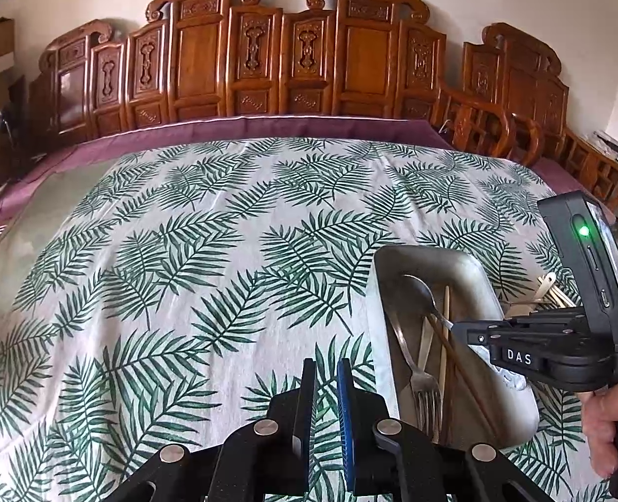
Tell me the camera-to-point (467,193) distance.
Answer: about 20.5 in
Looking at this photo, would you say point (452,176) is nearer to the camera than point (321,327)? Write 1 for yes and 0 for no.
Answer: 0
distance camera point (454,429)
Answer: about 8.1 in
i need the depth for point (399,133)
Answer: about 41.9 in
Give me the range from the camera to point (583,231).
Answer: about 4.2 in
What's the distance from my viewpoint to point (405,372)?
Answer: about 9.5 in
